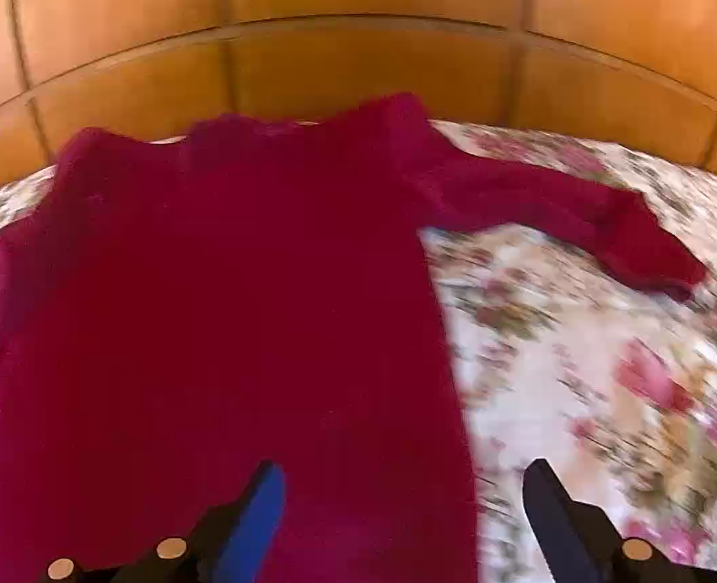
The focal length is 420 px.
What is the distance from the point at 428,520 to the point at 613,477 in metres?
0.105

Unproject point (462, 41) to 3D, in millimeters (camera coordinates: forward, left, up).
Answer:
(480, -129, 349)

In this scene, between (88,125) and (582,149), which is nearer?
(582,149)

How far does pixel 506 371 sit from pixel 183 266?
229mm

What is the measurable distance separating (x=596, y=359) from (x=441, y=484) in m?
0.137

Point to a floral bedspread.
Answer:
(670, 384)

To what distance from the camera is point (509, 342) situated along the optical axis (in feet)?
0.799

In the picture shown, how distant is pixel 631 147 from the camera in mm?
543

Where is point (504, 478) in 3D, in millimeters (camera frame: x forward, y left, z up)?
(180, -72, -91)

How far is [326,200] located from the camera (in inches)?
12.46

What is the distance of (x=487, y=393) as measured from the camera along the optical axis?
217mm

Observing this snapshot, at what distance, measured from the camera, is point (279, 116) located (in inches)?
22.46

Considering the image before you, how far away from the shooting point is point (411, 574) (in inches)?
5.76

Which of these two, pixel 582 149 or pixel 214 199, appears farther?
pixel 582 149

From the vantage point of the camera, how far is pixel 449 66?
0.506 metres

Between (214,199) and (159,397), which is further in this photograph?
(214,199)

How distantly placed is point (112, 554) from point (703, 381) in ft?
1.271

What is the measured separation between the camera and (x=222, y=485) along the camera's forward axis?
0.178 meters
